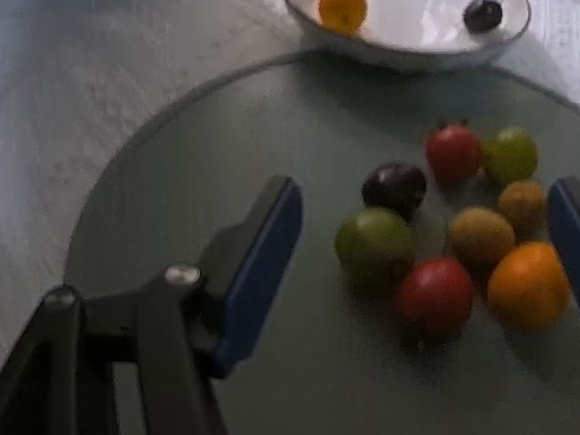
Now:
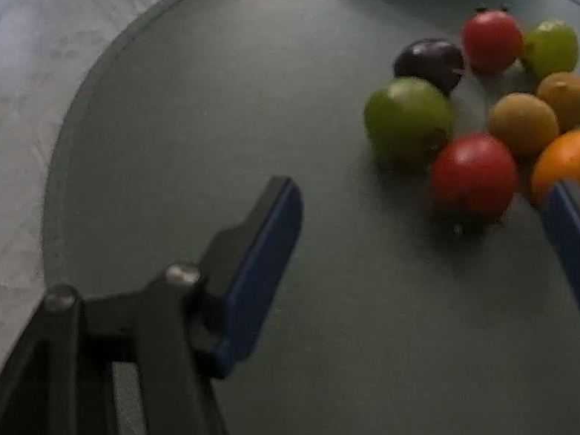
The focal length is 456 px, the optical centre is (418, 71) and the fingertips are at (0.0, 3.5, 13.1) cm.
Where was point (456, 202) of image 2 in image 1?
[417, 325]
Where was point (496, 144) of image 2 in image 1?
[454, 264]
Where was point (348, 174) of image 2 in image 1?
[324, 297]
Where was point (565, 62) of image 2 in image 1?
[523, 169]
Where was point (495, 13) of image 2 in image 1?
[454, 128]
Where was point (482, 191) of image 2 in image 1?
[440, 314]
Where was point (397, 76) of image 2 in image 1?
[365, 204]
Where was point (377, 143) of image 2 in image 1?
[348, 270]
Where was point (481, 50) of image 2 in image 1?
[443, 166]
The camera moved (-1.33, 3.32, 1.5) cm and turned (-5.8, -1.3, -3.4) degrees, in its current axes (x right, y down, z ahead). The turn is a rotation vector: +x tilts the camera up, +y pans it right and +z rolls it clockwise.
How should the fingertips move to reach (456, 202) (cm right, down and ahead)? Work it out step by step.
In image 1: (417, 325)
Lens distortion: too large to triangulate
Depth: about 13.4 cm
Right of the camera: about 1.1 cm
Down from the camera: about 4.0 cm
From the fingertips = (right, down, depth) - fingertips = (1.1, 4.0, 13.4) - (0.0, 3.5, 13.1) = (1.1, 0.5, 0.3) cm
Between the fingers? yes
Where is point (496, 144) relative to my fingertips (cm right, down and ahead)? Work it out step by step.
In image 1: (454, 264)
Lens distortion: too large to triangulate
Depth: about 14.5 cm
Right of the camera = (x - centre x) * depth / focal length = (496 - 418) * 14.5 / 456 = 2.5 cm
Down from the camera = (y - centre y) * depth / focal length = (144 - 71) * 14.5 / 456 = 2.3 cm
From the fingertips = (right, down, depth) - fingertips = (2.5, 2.3, 14.5) - (0.0, 3.5, 13.1) = (2.5, -1.2, 1.4) cm
Between the fingers? no
